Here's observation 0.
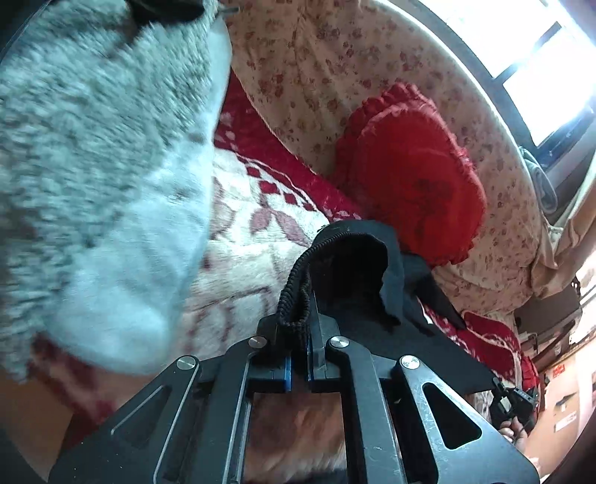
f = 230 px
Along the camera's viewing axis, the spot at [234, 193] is 23.5 centimeters out.
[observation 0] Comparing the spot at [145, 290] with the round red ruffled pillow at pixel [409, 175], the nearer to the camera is the spot at [145, 290].
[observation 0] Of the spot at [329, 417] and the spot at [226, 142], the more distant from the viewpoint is the spot at [226, 142].
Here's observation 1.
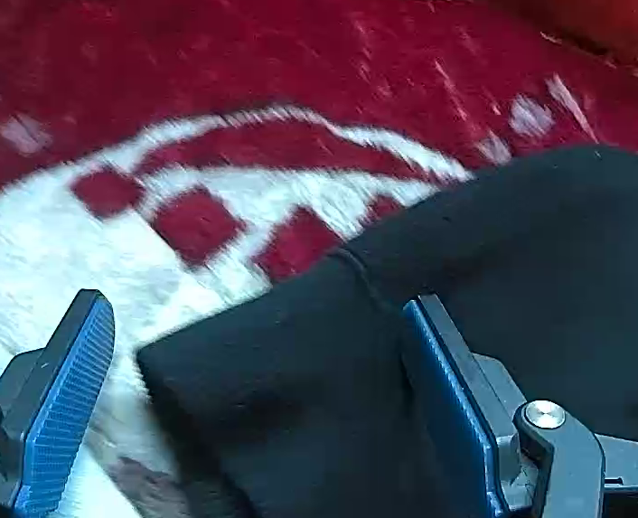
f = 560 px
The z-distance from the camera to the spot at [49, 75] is 15.6 centimeters.
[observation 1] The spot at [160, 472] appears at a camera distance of 11.4 centimeters.
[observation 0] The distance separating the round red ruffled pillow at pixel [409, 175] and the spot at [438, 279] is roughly 36.9 centimeters.
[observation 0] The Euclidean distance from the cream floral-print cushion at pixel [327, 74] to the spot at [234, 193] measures 40.6 centimeters.
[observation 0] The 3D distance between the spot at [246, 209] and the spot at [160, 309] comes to 13.7 centimeters.
